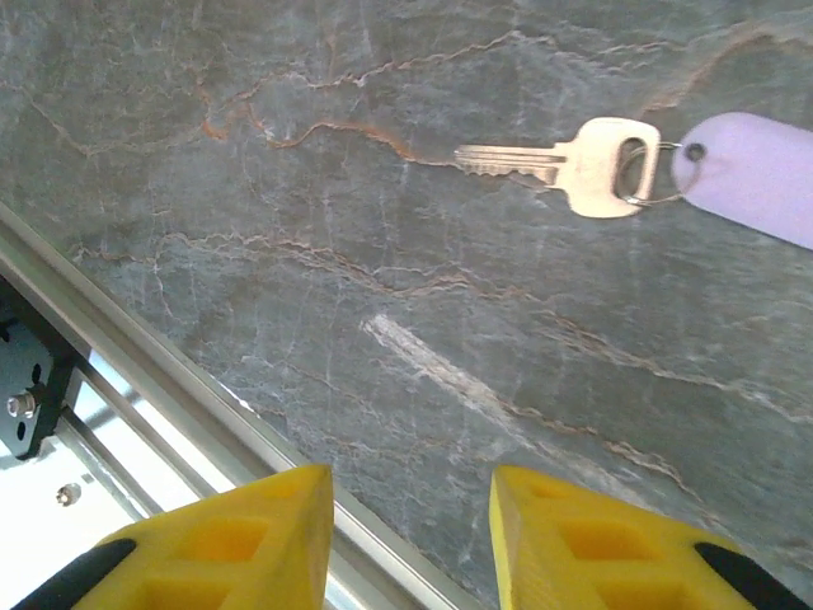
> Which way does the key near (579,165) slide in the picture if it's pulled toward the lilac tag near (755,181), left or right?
right
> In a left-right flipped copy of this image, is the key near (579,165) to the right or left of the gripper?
left
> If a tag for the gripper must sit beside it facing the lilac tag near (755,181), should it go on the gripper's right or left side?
right
